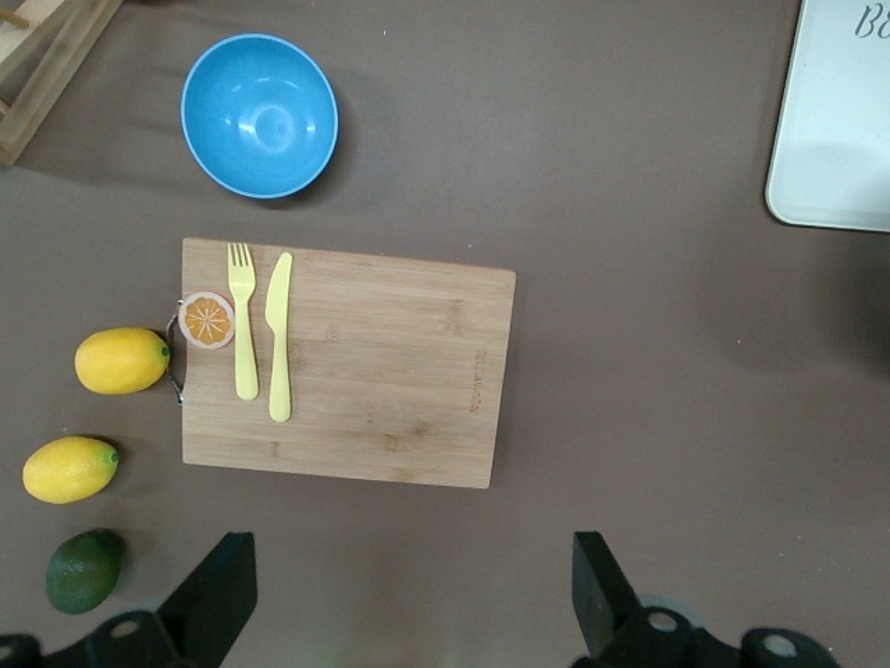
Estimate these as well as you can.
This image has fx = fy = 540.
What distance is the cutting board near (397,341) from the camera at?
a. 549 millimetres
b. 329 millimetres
a
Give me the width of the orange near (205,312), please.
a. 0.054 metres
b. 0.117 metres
a
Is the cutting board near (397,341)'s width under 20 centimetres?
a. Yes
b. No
b
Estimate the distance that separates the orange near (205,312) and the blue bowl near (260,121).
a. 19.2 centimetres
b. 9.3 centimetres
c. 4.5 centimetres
a
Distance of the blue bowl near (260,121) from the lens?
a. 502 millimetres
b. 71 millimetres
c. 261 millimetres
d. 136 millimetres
a
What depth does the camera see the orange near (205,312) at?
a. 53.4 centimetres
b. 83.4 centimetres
a
